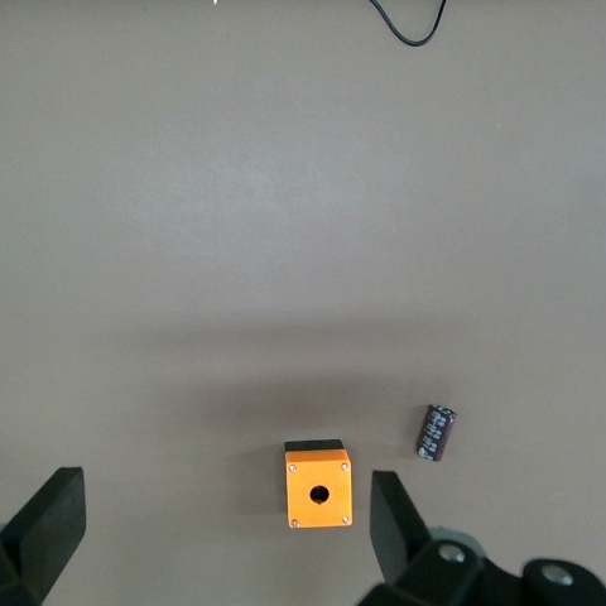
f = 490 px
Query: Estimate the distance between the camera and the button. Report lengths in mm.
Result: 564 mm
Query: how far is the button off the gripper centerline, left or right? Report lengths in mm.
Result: 79 mm right
